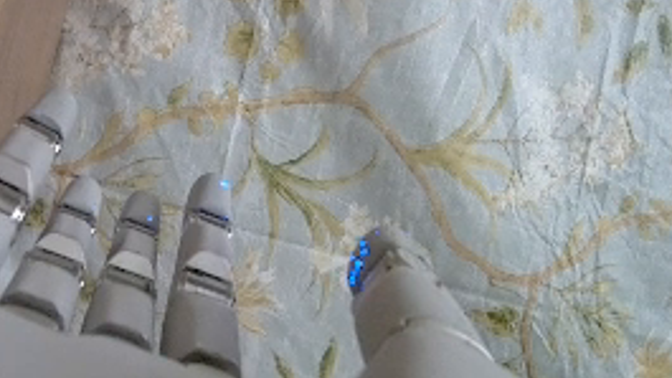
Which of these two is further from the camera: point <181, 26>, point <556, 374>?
point <556, 374>
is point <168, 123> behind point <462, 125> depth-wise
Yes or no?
no
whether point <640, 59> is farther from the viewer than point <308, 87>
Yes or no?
yes
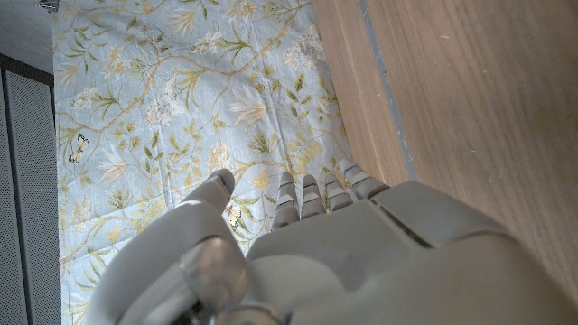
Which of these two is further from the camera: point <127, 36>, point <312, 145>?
point <127, 36>
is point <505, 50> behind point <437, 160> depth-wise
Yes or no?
no
